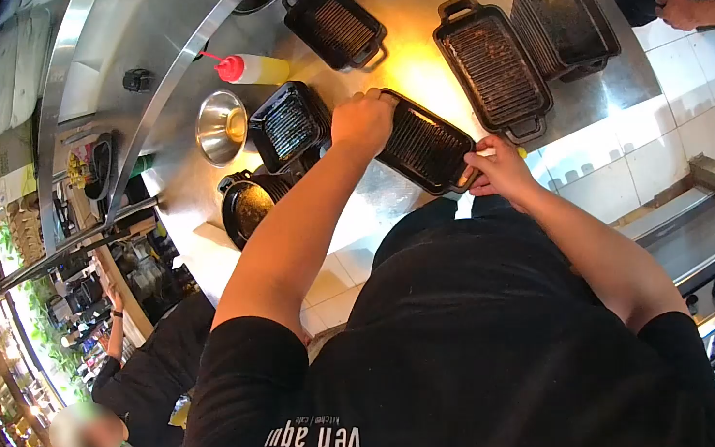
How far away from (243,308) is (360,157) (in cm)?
27.8

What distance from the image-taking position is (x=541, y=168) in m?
1.11

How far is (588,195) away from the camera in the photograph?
41.42 inches

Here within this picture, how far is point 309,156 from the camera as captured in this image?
57.0 cm

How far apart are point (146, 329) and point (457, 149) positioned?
5.404 ft

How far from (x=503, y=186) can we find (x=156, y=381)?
145.2 cm

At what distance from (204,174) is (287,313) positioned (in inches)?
27.22

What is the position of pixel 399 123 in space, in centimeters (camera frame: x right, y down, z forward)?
(8.1, -20.4, 57.7)

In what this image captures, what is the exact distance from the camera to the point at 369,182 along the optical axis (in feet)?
2.09

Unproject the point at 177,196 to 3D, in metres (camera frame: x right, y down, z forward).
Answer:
(-0.639, -0.108, 0.914)

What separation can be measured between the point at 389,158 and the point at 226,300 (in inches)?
16.50

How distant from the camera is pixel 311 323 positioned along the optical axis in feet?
5.85

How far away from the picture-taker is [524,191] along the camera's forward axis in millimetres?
400

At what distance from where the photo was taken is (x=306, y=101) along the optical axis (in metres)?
0.58

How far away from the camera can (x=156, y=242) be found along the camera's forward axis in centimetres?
172.4

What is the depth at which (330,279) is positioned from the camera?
165.2 cm

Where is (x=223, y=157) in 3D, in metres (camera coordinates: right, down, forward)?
(-0.342, -0.171, 0.692)
